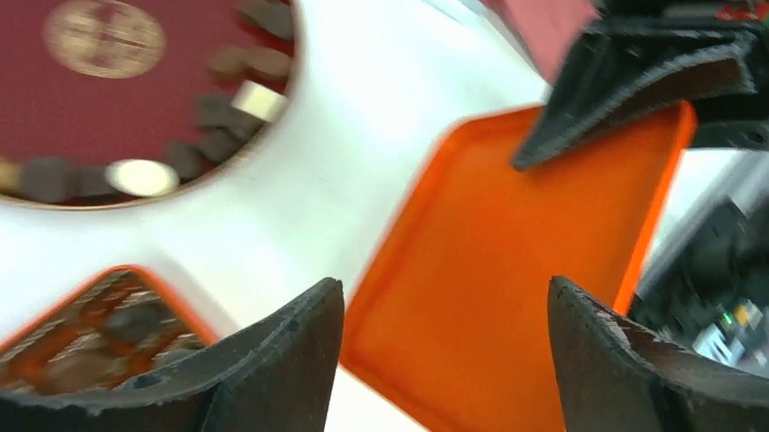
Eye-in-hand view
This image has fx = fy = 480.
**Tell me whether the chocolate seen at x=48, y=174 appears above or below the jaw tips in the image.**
above

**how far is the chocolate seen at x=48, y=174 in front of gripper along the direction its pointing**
about 158 millimeters

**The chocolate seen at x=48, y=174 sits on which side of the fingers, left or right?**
left

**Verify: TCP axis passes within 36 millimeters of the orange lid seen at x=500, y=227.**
nope

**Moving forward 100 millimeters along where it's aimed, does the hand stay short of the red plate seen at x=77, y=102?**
yep

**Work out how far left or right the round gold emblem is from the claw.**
left by 272 millimeters

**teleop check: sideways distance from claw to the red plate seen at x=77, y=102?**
left by 279 millimeters

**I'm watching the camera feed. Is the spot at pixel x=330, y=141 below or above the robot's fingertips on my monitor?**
above

